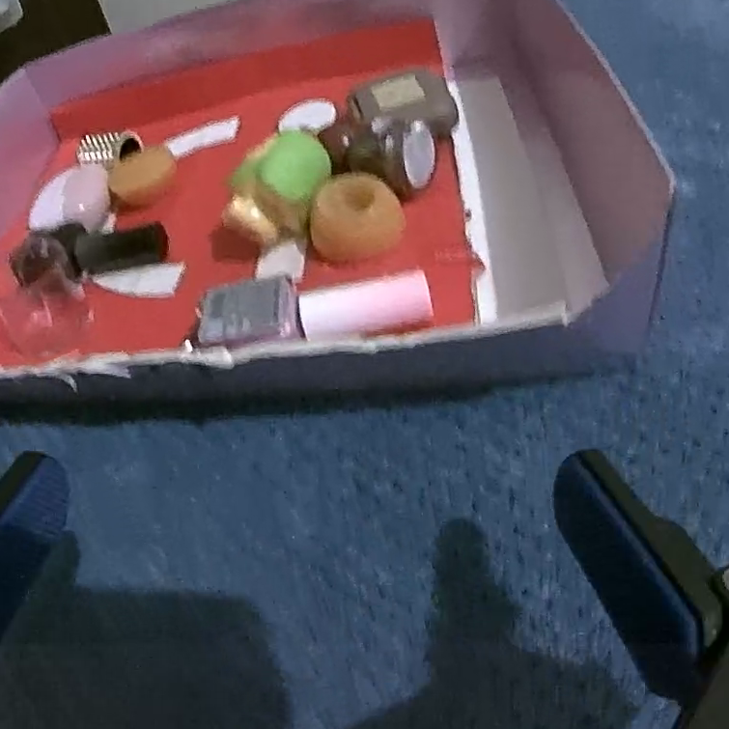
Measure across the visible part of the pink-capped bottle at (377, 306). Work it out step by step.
Physical span ≈ 4.1 cm
Edges: (300, 321), (430, 296)
Apparent span = sqrt((430 - 300)^2 + (321 - 296)^2) = 132 px
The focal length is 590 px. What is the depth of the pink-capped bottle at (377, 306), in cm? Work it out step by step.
Distance from the camera = focal length * physical span / apparent span = 590 * 4.1 / 132 = 18.3 cm
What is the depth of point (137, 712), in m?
0.124
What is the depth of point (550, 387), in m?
0.165
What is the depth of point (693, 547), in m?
0.070
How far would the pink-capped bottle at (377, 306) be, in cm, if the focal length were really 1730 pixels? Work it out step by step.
Distance from the camera = focal length * physical span / apparent span = 1730 * 4.1 / 132 = 53.7 cm
